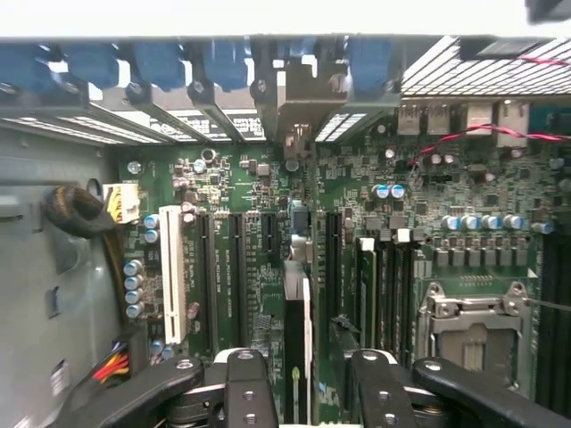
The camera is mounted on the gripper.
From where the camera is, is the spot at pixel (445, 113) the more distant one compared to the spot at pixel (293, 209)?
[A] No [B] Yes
B
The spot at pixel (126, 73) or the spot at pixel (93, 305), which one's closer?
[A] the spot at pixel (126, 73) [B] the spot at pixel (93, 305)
A
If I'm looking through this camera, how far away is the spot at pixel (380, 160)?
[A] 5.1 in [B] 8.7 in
B
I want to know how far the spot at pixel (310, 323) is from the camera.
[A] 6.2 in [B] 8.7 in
A
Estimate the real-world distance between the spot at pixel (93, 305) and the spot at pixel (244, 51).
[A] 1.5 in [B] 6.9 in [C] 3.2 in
B
